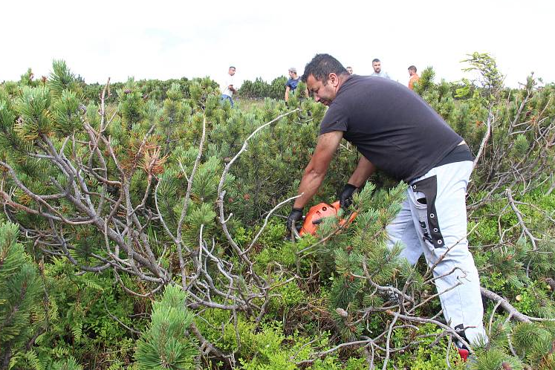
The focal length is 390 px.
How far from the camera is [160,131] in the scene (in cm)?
354

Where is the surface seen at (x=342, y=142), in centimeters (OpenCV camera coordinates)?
(66, -43, 392)

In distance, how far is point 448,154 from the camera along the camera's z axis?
288 cm

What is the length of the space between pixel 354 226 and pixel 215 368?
1251mm

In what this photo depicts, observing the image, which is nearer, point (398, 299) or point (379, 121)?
point (398, 299)

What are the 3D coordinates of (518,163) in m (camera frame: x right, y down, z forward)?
(2.90, -0.25, 4.64)

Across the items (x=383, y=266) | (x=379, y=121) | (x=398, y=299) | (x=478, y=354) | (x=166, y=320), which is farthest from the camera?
(x=379, y=121)

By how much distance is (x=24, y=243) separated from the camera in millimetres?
2097

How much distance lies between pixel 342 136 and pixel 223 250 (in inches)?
49.6

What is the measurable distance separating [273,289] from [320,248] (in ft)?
1.53

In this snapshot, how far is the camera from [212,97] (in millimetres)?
4661

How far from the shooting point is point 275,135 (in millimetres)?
3810

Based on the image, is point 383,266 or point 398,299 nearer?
point 383,266

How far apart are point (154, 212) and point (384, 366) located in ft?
6.29

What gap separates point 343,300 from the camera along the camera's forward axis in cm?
241

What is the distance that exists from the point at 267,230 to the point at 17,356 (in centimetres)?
219

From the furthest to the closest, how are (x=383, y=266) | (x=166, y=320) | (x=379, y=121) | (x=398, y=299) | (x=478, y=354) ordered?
1. (x=379, y=121)
2. (x=398, y=299)
3. (x=383, y=266)
4. (x=478, y=354)
5. (x=166, y=320)

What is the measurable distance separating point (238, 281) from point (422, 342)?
1298mm

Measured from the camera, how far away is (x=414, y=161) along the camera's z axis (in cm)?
291

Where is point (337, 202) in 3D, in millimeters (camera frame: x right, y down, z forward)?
(516, 150, 3301)

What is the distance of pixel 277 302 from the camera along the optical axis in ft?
8.95

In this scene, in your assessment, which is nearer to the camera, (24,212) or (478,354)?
(478,354)

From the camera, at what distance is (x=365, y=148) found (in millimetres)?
3107
